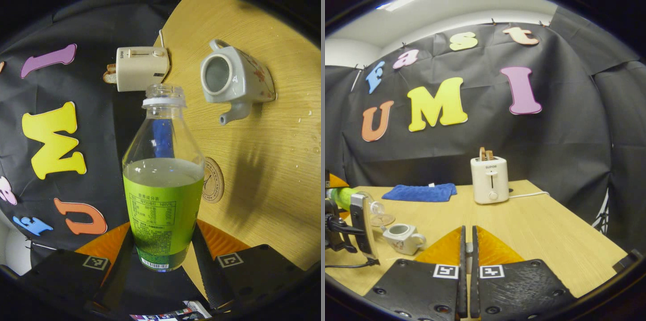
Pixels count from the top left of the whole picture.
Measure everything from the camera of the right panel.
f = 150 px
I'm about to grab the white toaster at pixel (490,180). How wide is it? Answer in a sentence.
The estimated width of the white toaster at pixel (490,180) is 12.0 centimeters.
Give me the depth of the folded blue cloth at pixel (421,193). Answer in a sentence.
The camera's distance to the folded blue cloth at pixel (421,193) comes out to 65.1 centimeters.
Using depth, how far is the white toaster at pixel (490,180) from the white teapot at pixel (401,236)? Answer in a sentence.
The white toaster at pixel (490,180) and the white teapot at pixel (401,236) are 33.7 centimeters apart.
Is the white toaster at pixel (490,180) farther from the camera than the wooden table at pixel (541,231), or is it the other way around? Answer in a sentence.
Between the wooden table at pixel (541,231) and the white toaster at pixel (490,180), the one that lies farther from the camera is the white toaster.
